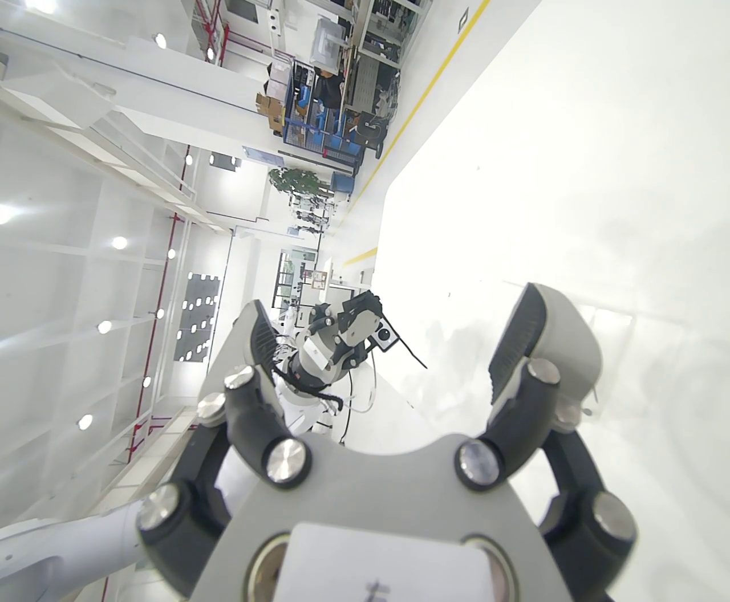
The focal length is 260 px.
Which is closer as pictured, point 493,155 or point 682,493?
point 682,493

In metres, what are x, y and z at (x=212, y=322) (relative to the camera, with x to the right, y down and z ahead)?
(-4.487, 1.070, 6.521)

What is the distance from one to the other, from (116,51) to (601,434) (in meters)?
6.835

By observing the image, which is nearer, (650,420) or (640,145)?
(650,420)

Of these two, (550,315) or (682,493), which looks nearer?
(550,315)

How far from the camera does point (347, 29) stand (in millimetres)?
3589

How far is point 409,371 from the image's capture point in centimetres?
50.5

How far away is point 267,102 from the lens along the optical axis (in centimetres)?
442.9

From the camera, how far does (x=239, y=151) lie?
487.6 cm

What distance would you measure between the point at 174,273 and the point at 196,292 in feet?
2.171

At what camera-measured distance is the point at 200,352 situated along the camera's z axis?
6490 mm

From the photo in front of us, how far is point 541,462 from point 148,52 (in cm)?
670.1

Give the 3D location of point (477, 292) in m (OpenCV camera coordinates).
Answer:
(0.127, 0.015, 0.357)

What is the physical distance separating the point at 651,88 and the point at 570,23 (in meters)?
0.156

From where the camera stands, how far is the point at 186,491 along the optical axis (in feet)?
0.200

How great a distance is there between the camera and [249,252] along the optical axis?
6.647 metres

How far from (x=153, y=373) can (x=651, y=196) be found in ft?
28.467

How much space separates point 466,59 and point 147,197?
6975 mm

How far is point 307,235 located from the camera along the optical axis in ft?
22.230

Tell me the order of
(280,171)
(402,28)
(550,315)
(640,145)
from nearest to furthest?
(550,315) → (640,145) → (402,28) → (280,171)

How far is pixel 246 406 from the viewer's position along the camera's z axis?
0.072 meters

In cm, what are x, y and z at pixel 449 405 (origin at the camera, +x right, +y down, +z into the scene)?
(9.2, 18.2, 37.3)

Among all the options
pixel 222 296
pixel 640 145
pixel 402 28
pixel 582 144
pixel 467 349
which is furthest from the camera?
pixel 222 296
